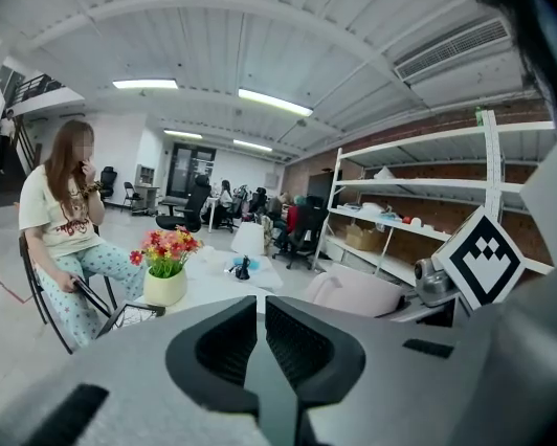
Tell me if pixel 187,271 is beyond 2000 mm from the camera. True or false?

false

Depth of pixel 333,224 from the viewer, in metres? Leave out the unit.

3.188

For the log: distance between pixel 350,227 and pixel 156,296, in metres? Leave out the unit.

2.109

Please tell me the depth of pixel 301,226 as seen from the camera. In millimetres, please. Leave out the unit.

2364

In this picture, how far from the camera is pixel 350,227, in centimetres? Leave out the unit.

200.9

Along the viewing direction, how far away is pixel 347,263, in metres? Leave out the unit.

2.709

